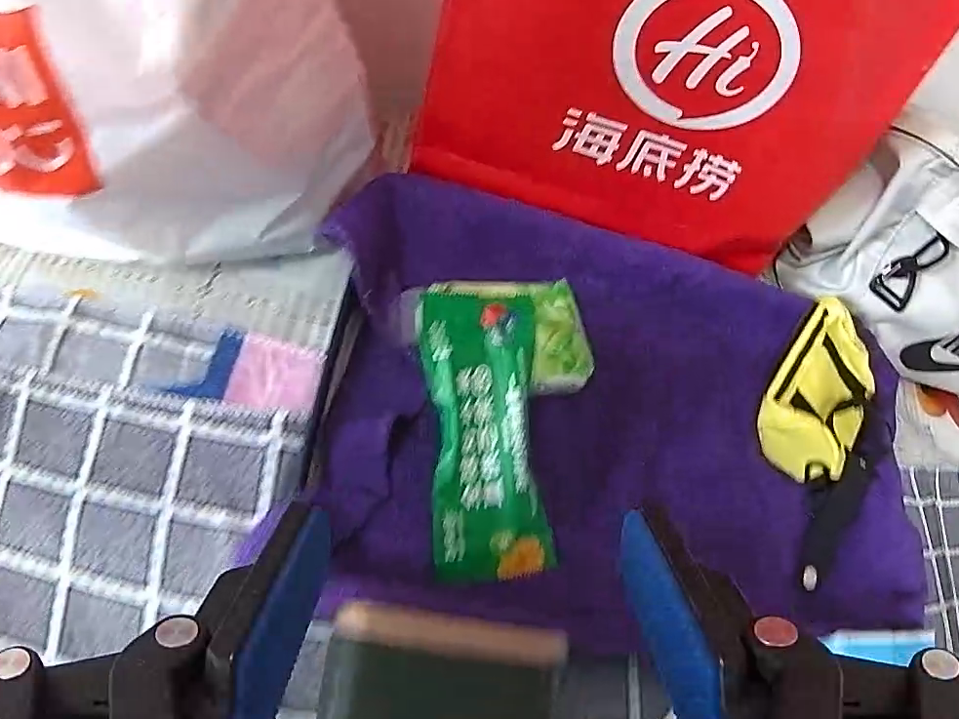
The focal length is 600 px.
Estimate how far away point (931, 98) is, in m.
0.327
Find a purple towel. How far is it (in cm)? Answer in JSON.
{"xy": [688, 338], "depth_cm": 33.3}
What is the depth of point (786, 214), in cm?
29.9
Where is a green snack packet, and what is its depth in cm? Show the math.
Location: (476, 346)
Opposite edges: (473, 296), (496, 579)
Size in the image = √((496 - 473)² + (579 - 296)²) = 284 px
Real size ≈ 12.3 cm
Depth = focal length · real size / size in the image = 600 · 12.3 / 284 = 26.0 cm
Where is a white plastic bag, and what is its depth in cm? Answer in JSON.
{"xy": [140, 51], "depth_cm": 14.3}
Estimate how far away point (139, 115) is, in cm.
16.5
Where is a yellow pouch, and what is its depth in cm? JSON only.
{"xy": [823, 381], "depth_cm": 31.5}
